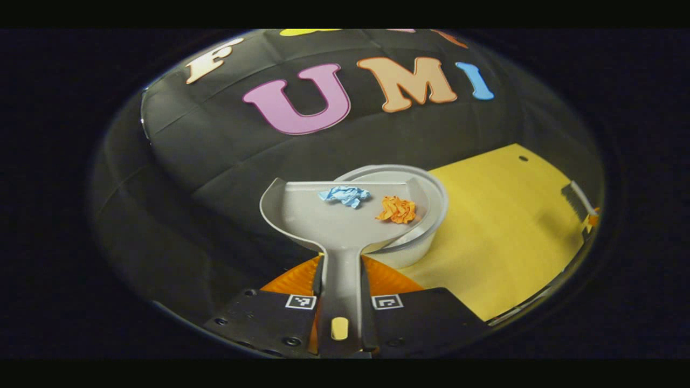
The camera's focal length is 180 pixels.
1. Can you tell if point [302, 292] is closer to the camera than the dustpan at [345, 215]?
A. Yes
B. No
A.
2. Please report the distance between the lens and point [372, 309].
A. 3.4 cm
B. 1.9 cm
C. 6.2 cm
C.
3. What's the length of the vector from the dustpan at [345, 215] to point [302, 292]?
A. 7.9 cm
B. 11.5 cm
B.
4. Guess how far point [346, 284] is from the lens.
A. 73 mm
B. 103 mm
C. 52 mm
B.
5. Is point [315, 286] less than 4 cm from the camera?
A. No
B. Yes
A.
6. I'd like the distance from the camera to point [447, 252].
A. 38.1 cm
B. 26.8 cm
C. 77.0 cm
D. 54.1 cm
A.
